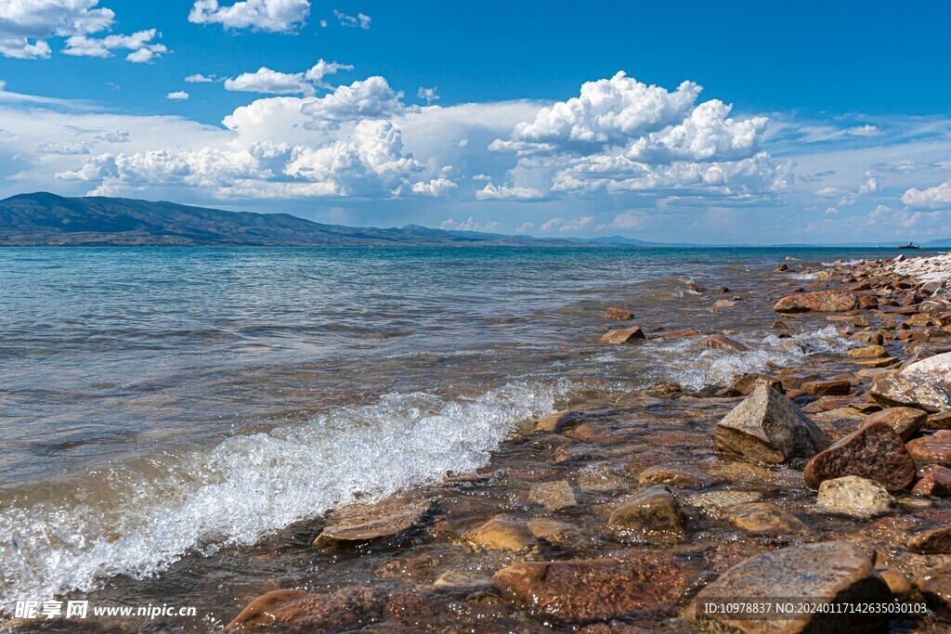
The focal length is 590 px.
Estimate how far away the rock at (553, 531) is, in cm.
427.3
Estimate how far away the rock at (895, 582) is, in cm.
316.8
